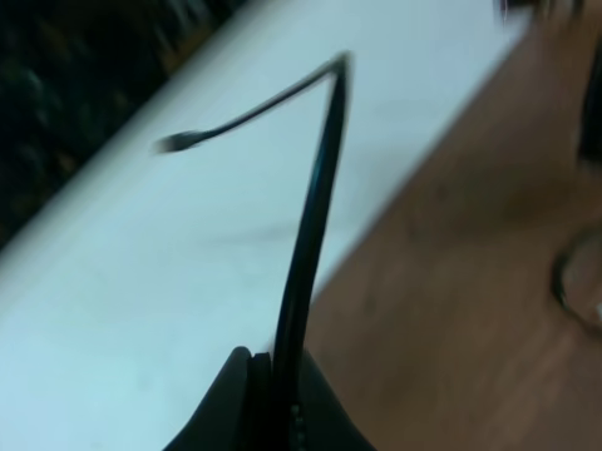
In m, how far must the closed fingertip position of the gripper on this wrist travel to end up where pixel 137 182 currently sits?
0.427

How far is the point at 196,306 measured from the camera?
565mm

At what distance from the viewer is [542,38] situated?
0.794 metres

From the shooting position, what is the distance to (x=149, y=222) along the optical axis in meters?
0.493

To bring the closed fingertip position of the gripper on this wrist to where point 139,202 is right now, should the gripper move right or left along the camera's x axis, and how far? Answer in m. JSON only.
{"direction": "left", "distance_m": 0.186}

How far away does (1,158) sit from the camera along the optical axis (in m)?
1.850

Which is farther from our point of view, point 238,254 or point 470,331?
point 238,254

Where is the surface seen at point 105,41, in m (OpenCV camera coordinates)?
(-0.986, -0.930, 1.982)

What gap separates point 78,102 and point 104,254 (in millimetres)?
1873

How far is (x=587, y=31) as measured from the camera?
744mm

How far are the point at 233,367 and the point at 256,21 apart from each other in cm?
52.3

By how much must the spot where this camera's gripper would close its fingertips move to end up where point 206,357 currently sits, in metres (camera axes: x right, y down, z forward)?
(-0.134, 0.164, 0.504)

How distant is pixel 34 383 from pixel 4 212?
6.116 ft

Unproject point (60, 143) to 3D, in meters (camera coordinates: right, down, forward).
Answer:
(-1.221, -0.418, 1.979)

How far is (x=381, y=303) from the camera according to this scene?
0.605 m

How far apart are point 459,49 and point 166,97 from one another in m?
0.549

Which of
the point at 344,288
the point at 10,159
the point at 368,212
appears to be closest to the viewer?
the point at 344,288

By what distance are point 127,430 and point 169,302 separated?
19.6 centimetres

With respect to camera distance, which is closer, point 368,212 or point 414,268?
point 414,268

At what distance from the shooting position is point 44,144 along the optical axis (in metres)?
1.939

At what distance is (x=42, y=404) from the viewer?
18.52 inches

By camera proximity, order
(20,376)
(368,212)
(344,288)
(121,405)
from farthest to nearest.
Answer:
(368,212) > (344,288) > (121,405) > (20,376)

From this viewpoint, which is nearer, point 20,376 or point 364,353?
point 20,376

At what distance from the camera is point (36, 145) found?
75.70 inches

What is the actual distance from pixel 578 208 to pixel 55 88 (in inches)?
85.41

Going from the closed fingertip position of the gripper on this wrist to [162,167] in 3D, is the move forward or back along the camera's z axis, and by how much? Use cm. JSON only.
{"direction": "forward", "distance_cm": 38.8}

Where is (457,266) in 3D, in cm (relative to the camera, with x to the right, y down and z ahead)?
(21.6, 5.7, 58.2)
